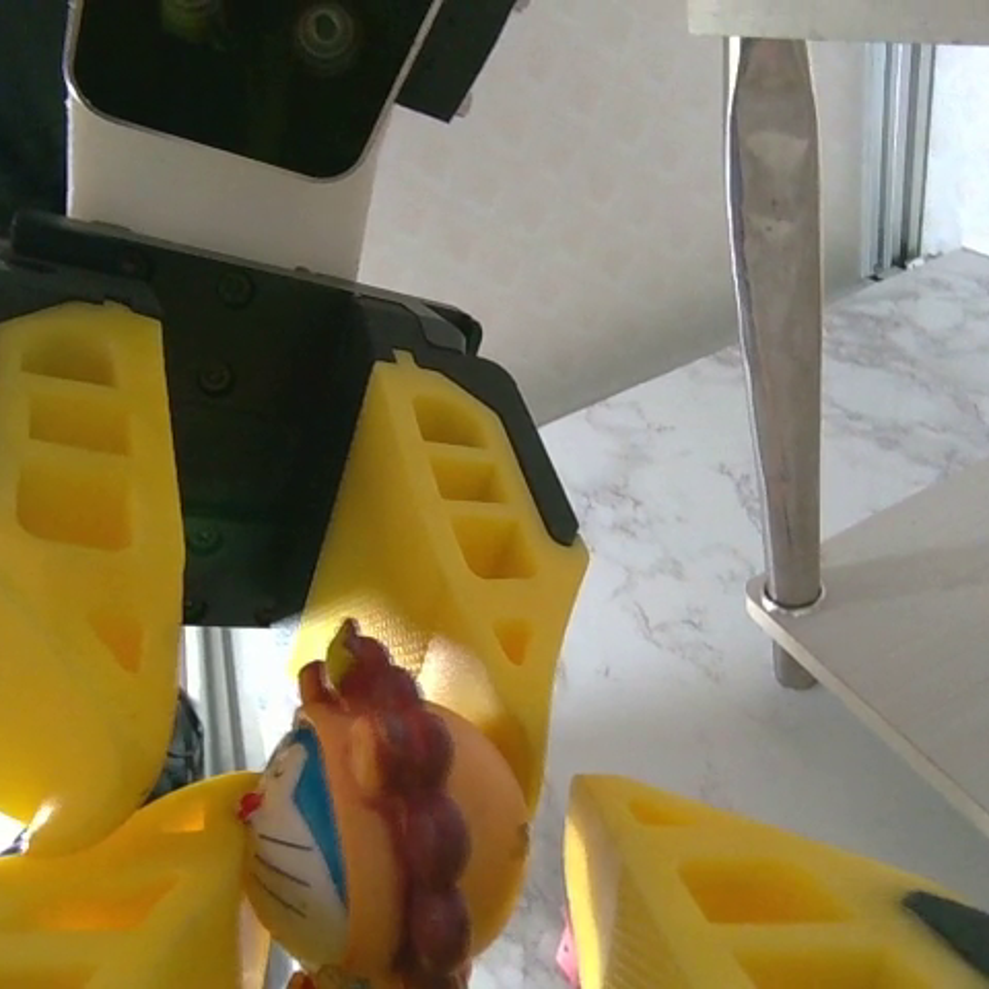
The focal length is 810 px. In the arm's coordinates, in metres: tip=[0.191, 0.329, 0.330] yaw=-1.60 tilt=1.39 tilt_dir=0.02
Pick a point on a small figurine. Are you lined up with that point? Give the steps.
Small figurine: at (382, 814)
Going straight down, the gripper lands at: (421, 814)
Gap right in the image ≈ 0.001 m
Gap up in the image ≈ -0.012 m
Image right, in the arm's axes = (cos(yaw), sin(yaw)) = (cos(-1.60), sin(-1.60)) = (-0.029, -1.000)
Image up, in the arm's axes = (-sin(yaw), cos(yaw)) = (1.000, -0.029)
Move = gap right * image right + gap up * image up = 0.001 * (-0.029, -1.000) + (-0.012) * (1.000, -0.029) = (-0.012, -0.001) m
Target = tip + move = (0.191, 0.329) + (-0.012, -0.001) = (0.179, 0.328) m
Distance to move = sqrt((-0.012)^2 + (-0.001)^2) = 0.012 m
Lined up (within 0.02 m)? 0.012 < 0.02, so yes
